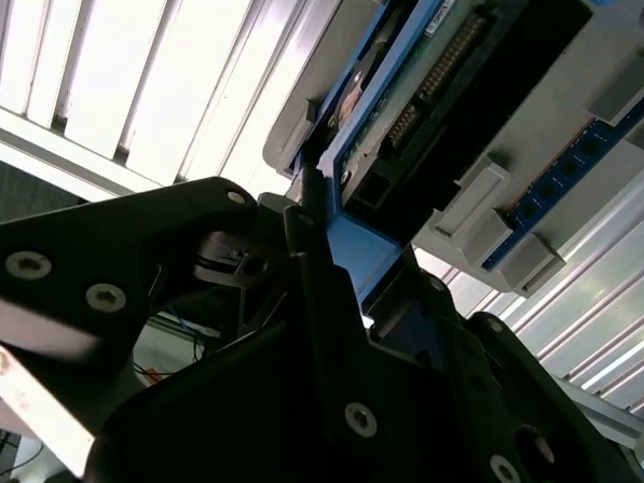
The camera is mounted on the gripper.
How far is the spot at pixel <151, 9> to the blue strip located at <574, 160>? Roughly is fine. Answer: My estimate is 0.25 meters.
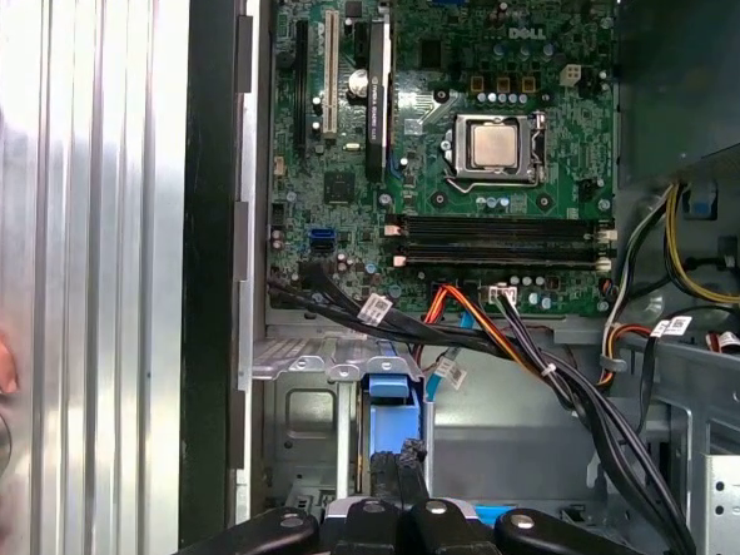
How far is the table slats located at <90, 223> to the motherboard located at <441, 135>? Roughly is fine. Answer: My estimate is 0.27 meters.
